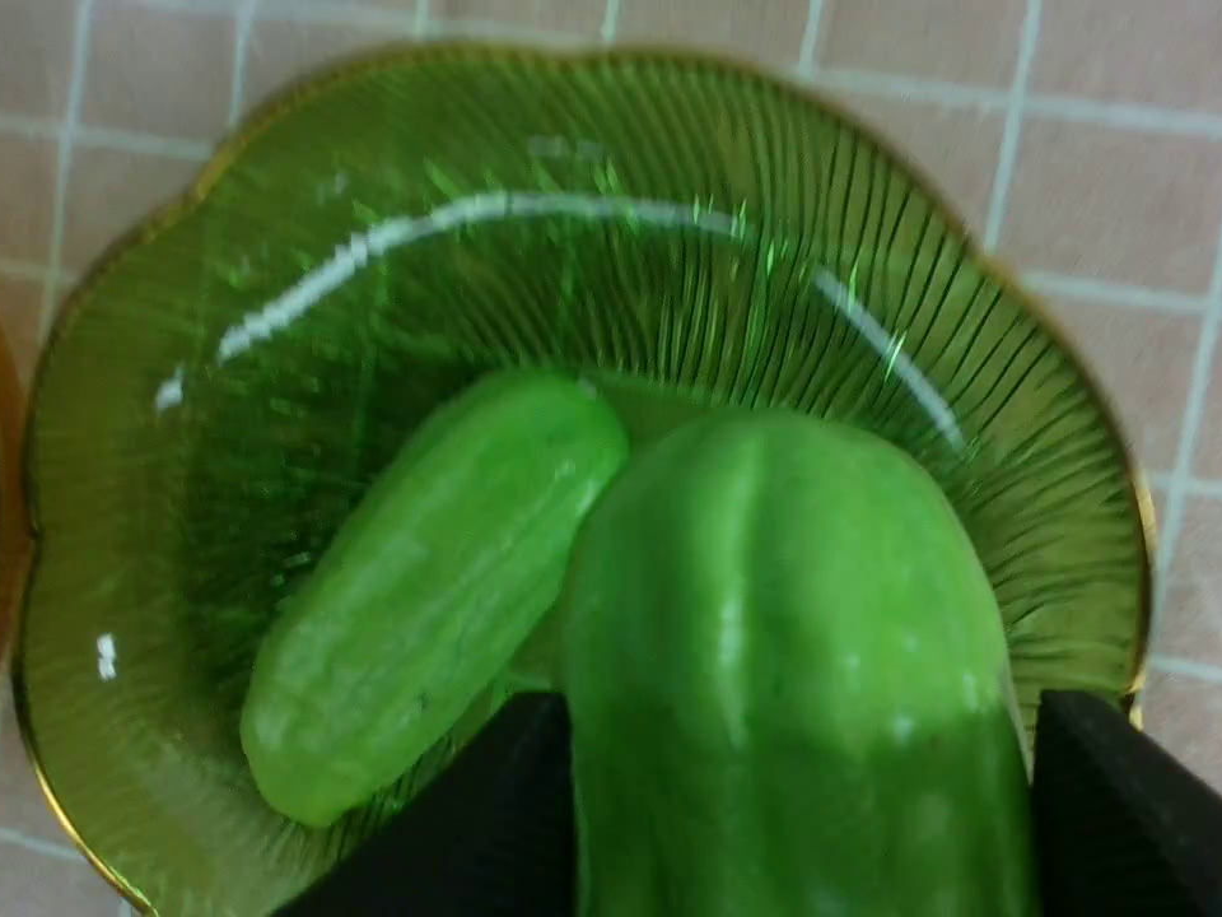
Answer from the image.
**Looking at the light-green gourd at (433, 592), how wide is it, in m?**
0.049 metres

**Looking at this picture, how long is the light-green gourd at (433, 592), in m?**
0.115 metres

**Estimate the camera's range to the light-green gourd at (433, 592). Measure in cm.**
25.0 centimetres

